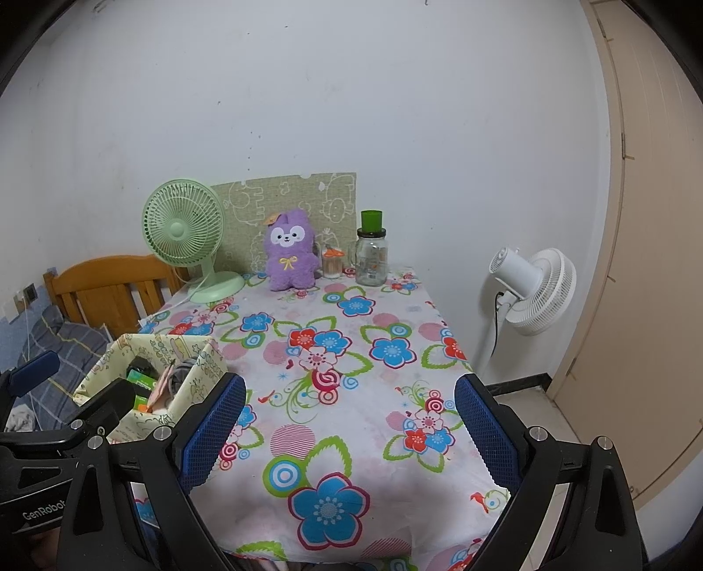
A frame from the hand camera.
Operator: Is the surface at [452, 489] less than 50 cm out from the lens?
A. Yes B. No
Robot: A
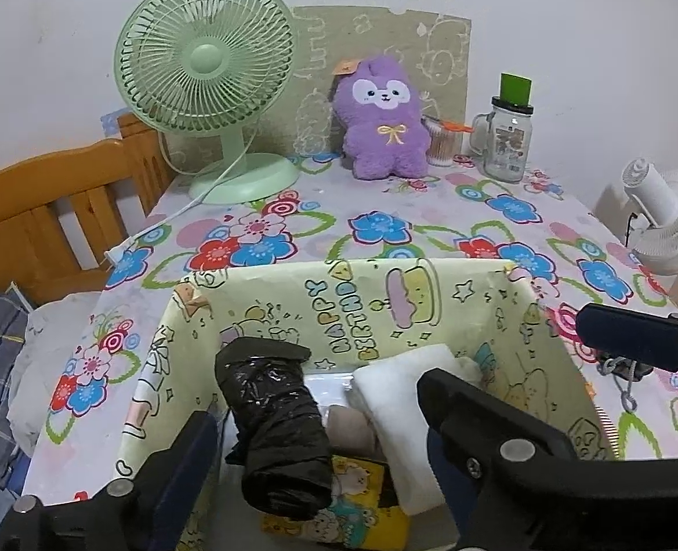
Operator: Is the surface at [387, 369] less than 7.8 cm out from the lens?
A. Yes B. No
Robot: B
